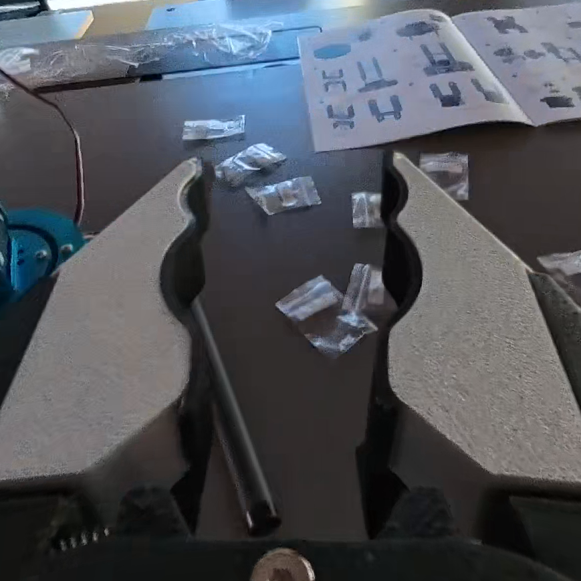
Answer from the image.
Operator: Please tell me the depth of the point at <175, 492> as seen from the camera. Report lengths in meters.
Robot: That's 0.284 meters.
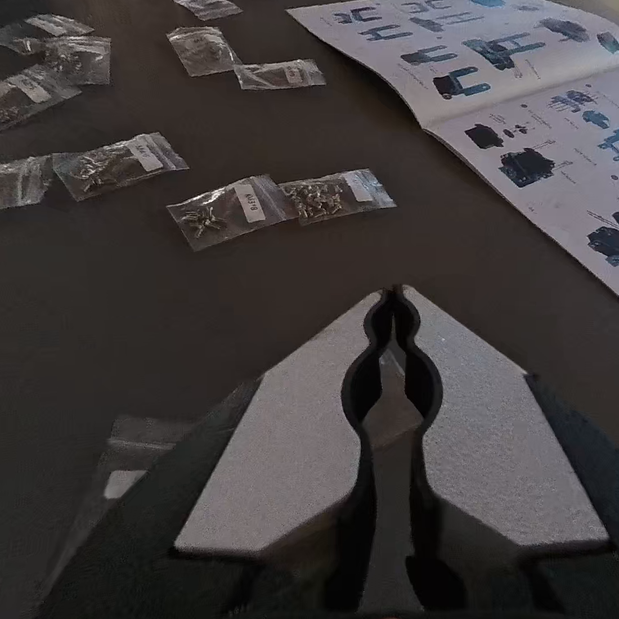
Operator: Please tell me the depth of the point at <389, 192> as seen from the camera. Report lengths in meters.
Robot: That's 0.286 meters.
